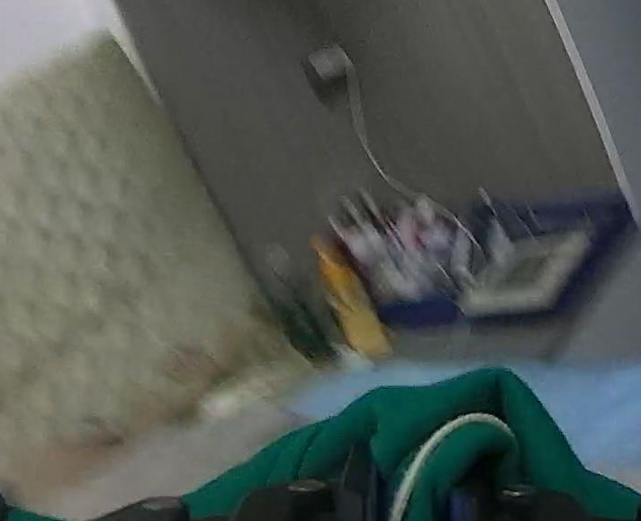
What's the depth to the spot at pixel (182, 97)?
1.086 m, roughly.
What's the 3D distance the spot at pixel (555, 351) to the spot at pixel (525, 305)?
Just about 0.076 m.
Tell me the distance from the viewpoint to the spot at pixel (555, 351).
Its depth is about 0.836 m.
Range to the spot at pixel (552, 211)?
Roughly 1.097 m.
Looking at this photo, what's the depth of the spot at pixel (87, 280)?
Somewhere near 0.918 m.
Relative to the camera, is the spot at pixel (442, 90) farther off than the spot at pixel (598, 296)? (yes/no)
yes
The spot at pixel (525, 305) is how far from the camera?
Around 0.838 m.
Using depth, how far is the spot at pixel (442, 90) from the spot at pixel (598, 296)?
About 0.473 m, straight-line.
